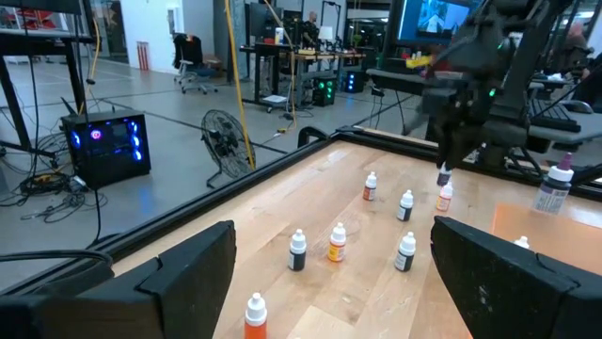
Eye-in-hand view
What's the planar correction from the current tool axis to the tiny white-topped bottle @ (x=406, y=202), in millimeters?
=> right by 144 mm, then down by 144 mm
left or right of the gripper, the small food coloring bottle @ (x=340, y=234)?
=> right
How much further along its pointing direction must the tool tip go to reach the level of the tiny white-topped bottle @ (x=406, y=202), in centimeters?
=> ~32.0 cm
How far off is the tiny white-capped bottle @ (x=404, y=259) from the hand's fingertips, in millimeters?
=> ~284 mm
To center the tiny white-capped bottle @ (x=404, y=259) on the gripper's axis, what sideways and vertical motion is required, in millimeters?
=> right by 109 mm, then down by 163 mm
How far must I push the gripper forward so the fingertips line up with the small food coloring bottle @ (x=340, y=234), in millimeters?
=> ~219 mm
